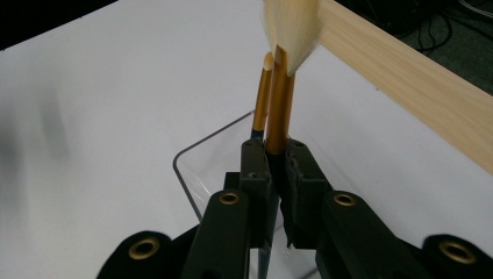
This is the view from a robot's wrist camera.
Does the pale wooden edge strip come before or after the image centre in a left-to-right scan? After.
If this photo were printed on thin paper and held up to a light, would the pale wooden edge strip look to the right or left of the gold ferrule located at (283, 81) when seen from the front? Right.
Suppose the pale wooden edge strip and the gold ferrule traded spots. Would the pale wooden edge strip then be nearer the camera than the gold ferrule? Yes.
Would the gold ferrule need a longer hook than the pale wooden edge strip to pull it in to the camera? No.
